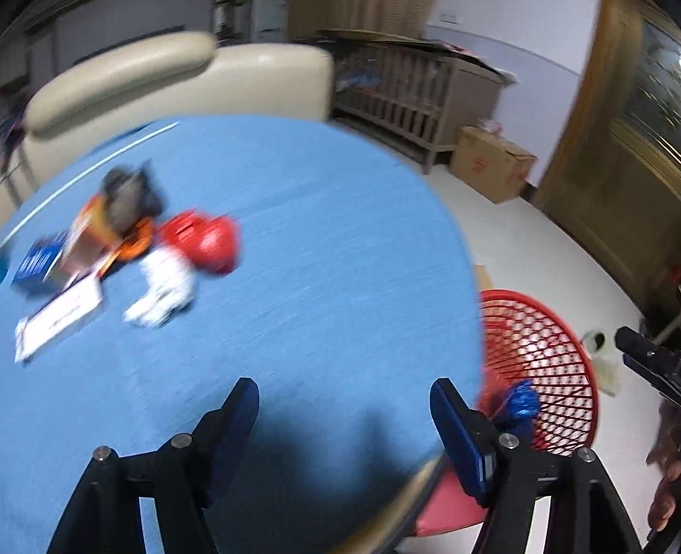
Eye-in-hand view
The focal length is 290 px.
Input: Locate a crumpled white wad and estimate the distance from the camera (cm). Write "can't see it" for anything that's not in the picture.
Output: column 165, row 287, 18.8 cm
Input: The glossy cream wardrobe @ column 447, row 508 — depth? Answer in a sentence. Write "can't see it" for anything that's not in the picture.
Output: can't see it
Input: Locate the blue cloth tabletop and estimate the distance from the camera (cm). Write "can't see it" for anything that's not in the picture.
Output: column 296, row 266, 25.7 cm
